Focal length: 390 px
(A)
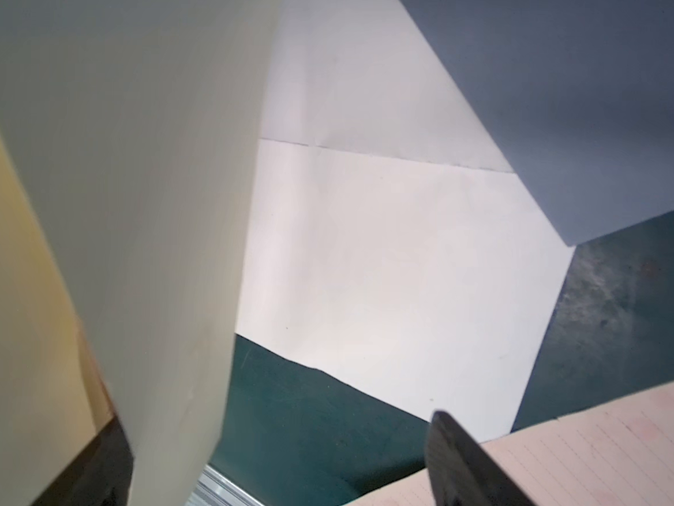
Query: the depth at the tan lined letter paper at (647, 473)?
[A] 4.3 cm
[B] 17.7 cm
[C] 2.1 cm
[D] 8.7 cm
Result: [B]
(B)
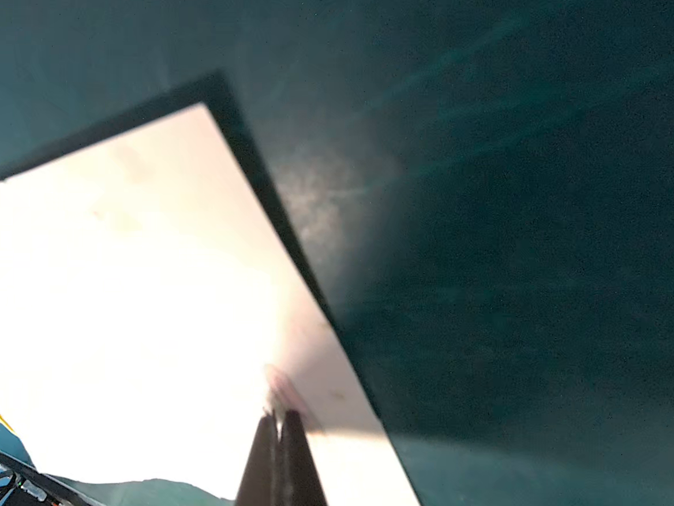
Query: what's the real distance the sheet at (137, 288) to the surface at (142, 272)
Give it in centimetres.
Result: 0.6 cm.
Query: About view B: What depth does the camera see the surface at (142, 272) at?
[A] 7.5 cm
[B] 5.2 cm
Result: [A]
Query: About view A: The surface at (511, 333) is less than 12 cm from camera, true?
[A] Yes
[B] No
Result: [B]
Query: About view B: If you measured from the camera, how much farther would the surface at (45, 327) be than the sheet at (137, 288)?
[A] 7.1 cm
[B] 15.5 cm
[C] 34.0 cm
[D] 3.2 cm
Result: [D]
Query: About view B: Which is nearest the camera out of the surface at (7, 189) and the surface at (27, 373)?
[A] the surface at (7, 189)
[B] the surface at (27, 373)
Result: [A]
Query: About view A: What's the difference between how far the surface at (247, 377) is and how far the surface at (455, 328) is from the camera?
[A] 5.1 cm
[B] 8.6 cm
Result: [B]
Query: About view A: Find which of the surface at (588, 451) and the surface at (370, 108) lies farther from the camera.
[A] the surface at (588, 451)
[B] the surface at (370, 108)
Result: [A]
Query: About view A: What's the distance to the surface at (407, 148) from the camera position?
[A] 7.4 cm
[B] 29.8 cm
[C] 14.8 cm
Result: [C]
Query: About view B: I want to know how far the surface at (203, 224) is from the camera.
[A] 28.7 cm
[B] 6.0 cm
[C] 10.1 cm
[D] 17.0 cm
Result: [B]
